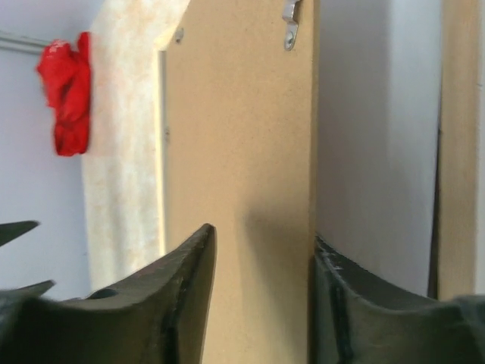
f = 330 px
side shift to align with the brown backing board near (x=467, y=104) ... 9.9 cm right
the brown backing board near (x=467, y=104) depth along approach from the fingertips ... 4.6 cm
